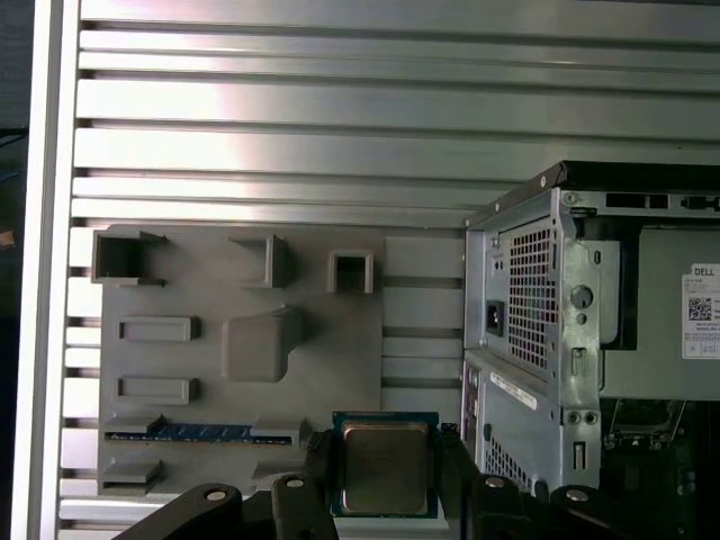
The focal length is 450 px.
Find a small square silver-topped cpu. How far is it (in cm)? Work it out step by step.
Pixel: (386, 467)
Opposite edges: (386, 422), (386, 514)
Size in pixels = 514 - 422 = 92 px
Actual size ≈ 3.1 cm
Depth = focal length · actual size / size in pixels = 450 · 3.1 / 92 = 15.2 cm
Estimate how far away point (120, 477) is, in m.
0.318
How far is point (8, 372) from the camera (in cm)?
112.6
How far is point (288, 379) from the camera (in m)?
0.345
